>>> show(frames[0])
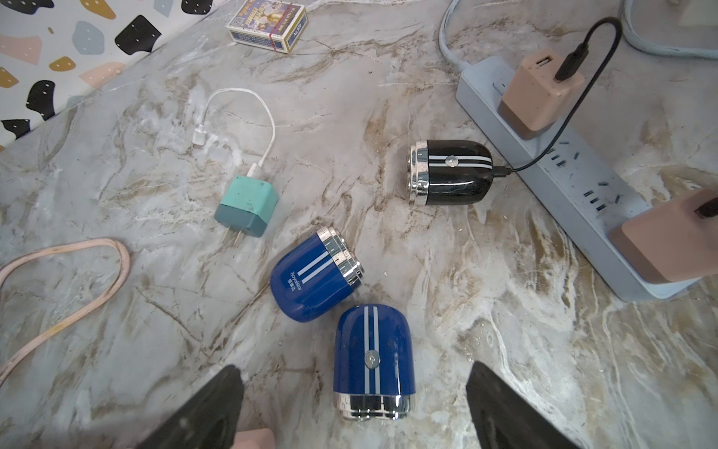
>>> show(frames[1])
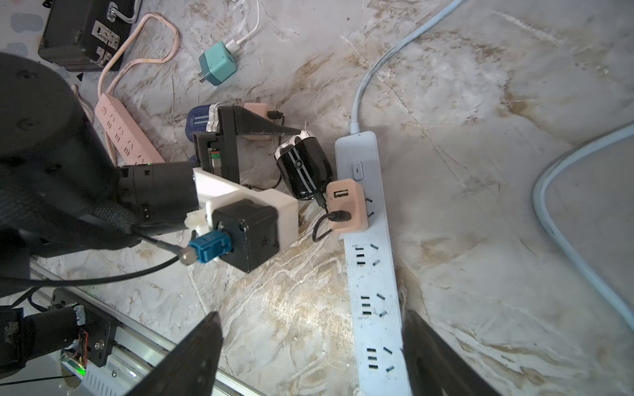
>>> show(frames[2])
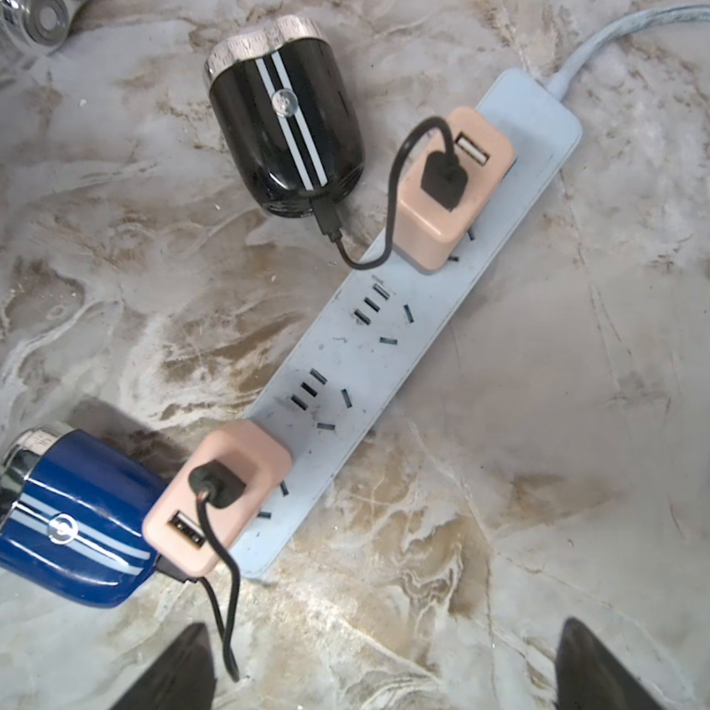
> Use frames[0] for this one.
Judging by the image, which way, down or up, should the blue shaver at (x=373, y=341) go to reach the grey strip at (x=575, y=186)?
up
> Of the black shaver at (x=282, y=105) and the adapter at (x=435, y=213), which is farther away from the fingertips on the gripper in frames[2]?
black shaver
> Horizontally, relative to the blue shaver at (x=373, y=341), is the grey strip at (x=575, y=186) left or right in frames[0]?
right
